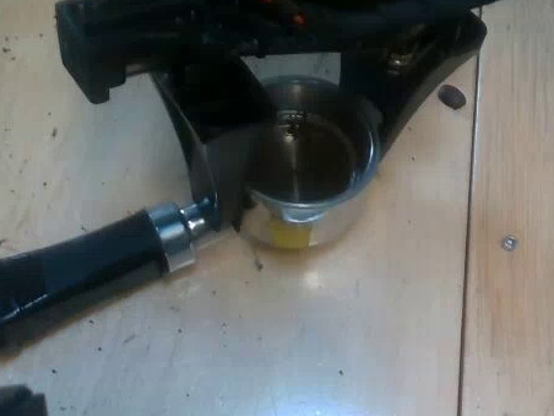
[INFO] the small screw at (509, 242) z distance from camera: 29.8 centimeters
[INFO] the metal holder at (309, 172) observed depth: 28.9 centimeters
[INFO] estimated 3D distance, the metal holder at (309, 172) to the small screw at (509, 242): 8.6 centimeters
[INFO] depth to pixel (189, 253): 28.2 centimeters
